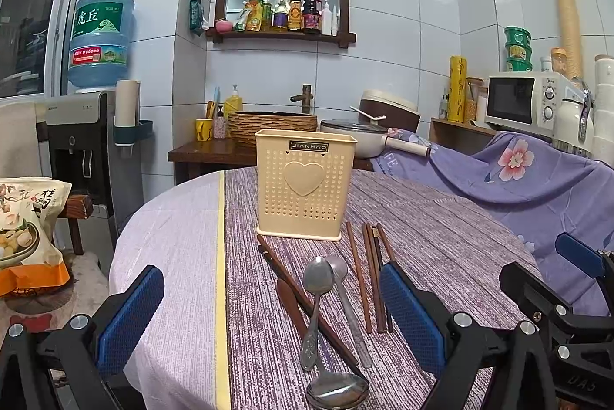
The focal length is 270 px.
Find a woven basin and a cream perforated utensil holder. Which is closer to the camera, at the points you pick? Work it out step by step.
Woven basin: at (243, 123), depth ≈ 100.5 cm
Cream perforated utensil holder: at (303, 169), depth ≈ 36.8 cm
Depths: 36.8 < 100.5
Answer: cream perforated utensil holder
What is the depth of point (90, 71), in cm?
74.7
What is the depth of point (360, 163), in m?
0.96
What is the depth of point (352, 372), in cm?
17.9
